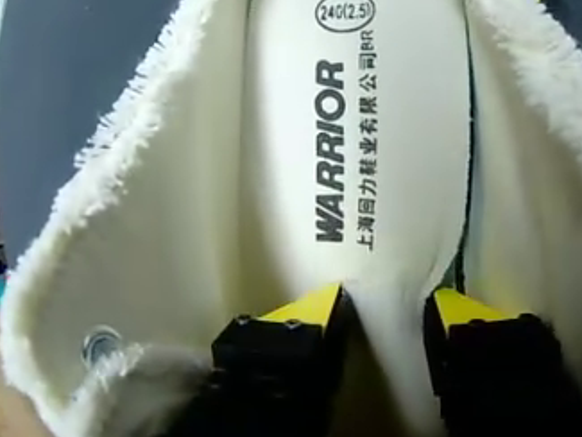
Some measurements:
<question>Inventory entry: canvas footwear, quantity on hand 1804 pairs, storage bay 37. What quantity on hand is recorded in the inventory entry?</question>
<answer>1804 pairs</answer>
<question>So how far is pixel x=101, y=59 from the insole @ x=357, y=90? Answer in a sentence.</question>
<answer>That's roughly 0.171m.</answer>
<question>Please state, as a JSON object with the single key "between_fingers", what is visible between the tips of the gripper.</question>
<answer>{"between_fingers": "white material of the shoe's interior"}</answer>
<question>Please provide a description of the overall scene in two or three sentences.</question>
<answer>The photograph shows a close view into a pale, cream-coloured shoe with frayed fabric edges and a metal eyelet at the lower left. The white insole bears the word "WARRIOR", a line of Chinese characters and a circled size marking. Two black gripper fingers with yellow tips extend into view from the bottom.</answer>
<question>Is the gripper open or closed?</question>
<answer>The gripper is open, with its two fingertips apart.</answer>
